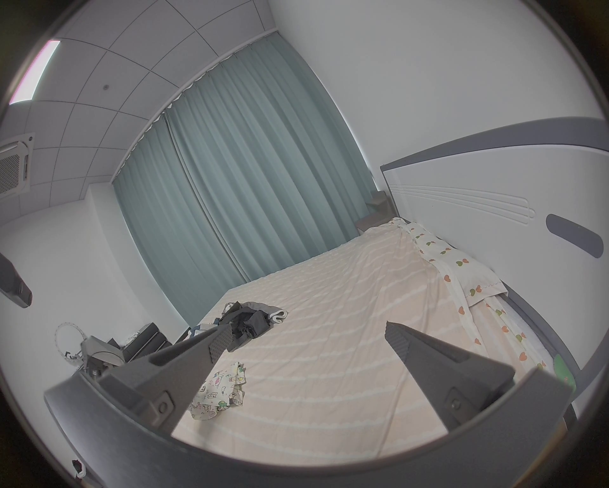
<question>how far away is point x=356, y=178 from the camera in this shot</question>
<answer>1.55 meters</answer>
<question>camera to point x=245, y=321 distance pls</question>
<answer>0.84 meters</answer>
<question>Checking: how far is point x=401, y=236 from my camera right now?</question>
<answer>0.78 meters</answer>
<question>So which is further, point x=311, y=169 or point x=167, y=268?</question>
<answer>point x=167, y=268</answer>
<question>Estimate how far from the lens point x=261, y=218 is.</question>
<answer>1.69 meters</answer>
